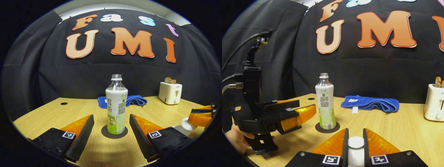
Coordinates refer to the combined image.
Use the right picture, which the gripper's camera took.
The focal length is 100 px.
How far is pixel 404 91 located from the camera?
460 millimetres

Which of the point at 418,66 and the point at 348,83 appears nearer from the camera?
the point at 418,66

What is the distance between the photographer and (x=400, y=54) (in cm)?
42.9

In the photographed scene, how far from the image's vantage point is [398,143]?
186 mm

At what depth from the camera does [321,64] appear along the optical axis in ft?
2.551

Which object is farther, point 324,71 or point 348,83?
point 324,71

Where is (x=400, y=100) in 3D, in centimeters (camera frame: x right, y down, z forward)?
(40.6, 11.5, 48.4)

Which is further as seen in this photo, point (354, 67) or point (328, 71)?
point (328, 71)

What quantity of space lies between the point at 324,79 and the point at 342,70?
0.393 meters

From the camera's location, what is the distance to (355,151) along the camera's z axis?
0.090 m

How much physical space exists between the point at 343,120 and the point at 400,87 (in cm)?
38.6

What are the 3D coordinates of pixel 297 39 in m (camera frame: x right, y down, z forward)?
(-0.412, -0.531, 0.946)

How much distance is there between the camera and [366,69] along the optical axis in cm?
57.6

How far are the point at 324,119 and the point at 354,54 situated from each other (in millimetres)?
485

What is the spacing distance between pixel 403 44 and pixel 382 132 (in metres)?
0.510

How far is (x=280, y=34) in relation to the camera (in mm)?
782

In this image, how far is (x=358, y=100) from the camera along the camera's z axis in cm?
58.3
